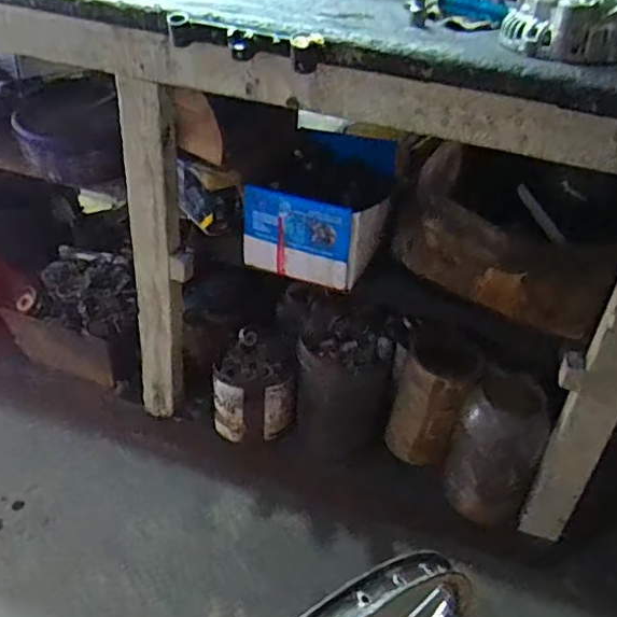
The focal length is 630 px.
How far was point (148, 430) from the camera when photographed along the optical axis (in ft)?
4.18

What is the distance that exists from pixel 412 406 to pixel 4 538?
741 millimetres

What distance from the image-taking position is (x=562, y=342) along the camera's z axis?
925 mm

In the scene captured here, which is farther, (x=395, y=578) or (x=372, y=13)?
(x=372, y=13)

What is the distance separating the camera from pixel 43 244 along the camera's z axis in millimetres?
1479

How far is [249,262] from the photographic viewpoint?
102.8 centimetres

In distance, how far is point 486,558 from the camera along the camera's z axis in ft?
3.53

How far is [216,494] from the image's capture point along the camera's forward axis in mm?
1199

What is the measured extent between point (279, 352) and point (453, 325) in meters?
0.35

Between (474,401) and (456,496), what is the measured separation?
0.20 m

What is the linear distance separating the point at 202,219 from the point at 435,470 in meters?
0.59

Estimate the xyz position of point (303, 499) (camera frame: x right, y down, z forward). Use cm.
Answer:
(-0.9, 35.2, 117.2)

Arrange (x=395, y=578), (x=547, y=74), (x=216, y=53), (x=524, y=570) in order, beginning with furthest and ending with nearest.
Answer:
(x=524, y=570), (x=216, y=53), (x=547, y=74), (x=395, y=578)

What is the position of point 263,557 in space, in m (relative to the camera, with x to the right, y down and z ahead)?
(-0.079, 0.439, 1.123)

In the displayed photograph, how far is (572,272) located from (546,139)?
0.26 meters

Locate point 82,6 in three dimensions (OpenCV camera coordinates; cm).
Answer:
(-29.6, -39.5, 82.7)

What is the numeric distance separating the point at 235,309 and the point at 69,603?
56.8cm

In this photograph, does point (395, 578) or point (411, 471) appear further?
point (411, 471)

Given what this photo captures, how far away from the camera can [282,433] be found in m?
1.18

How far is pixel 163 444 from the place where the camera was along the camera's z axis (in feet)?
4.14

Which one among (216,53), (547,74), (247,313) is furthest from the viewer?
(247,313)

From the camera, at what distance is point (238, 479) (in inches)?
47.82
